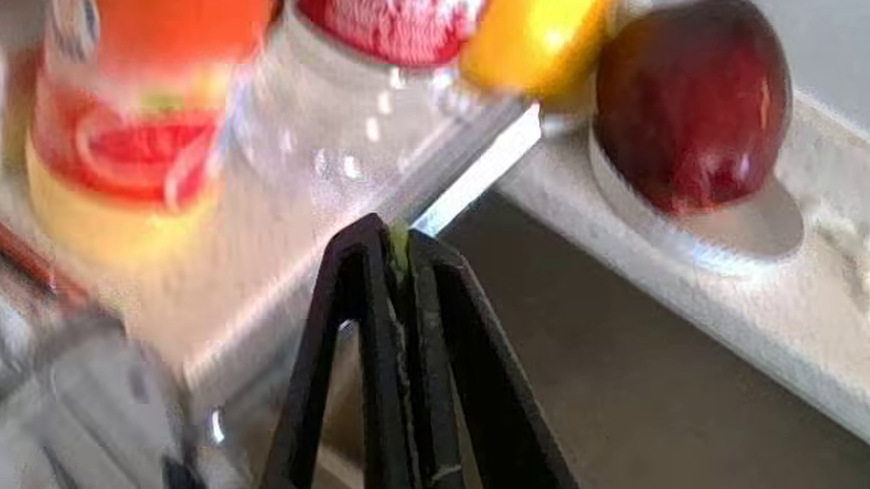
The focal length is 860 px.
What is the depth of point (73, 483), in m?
0.136
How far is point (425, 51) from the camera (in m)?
0.268
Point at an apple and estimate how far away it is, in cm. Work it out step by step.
Pixel: (691, 79)
Edge pixels: (666, 6), (719, 207)
Size in pixels = √((719 − 666)² + (207 − 6)²) = 208 px
True size ≈ 8.9 cm
Depth = focal length × true size ÷ size in pixels = 860 × 8.9 ÷ 208 = 36.8 cm
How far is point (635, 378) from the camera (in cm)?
40.2
